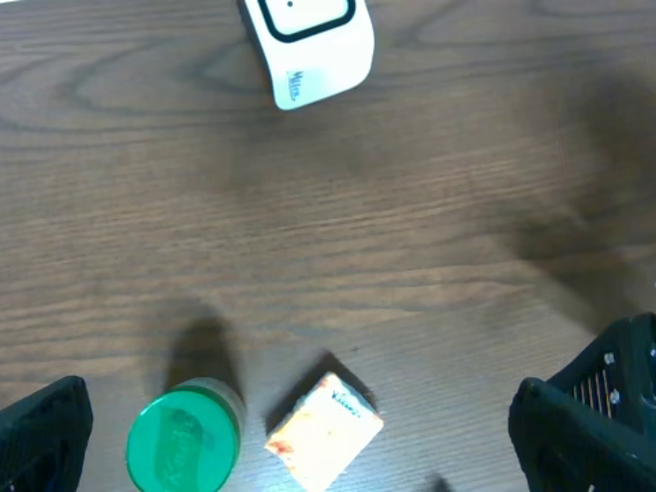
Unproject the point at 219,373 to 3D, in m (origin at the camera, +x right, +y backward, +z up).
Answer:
(-0.085, -0.342, -0.100)

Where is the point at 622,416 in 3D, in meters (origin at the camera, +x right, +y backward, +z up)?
(0.142, -0.223, -0.082)

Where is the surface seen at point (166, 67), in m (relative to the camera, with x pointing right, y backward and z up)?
(-0.145, -0.386, 0.159)

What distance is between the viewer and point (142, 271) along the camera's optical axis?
0.35m

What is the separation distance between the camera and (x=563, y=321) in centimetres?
38.1

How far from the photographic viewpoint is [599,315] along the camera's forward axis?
0.39 m

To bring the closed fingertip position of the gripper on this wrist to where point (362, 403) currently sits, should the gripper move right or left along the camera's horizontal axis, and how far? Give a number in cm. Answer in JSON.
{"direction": "right", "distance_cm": 3.2}

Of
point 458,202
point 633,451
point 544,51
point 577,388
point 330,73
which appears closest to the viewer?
point 633,451

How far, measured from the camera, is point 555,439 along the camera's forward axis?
8.4 cm

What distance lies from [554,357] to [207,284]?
0.29 m

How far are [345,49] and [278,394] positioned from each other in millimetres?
275

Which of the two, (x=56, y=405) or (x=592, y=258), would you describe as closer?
(x=56, y=405)

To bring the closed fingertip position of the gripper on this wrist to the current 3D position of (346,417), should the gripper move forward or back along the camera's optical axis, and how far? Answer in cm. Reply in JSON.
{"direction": "forward", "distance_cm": 22.2}

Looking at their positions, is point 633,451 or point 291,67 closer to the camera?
point 633,451

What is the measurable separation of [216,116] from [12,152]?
0.574ft

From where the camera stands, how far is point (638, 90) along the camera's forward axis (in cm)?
43.3

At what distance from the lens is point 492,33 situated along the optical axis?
0.43 metres

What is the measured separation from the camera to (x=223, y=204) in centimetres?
36.8

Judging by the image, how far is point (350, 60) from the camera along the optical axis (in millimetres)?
361

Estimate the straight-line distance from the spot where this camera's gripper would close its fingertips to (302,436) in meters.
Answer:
0.24

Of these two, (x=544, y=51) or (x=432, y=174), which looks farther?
(x=544, y=51)

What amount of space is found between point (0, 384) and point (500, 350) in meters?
0.40

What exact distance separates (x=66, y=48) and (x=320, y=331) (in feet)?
1.10

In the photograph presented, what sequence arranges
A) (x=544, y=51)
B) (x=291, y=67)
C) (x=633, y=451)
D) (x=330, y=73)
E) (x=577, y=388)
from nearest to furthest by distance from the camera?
(x=633, y=451)
(x=577, y=388)
(x=291, y=67)
(x=330, y=73)
(x=544, y=51)

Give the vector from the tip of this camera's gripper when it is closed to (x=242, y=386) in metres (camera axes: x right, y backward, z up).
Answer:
(-0.059, -0.247, -0.075)

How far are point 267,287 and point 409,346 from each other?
0.12 metres

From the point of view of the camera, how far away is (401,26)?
420 mm
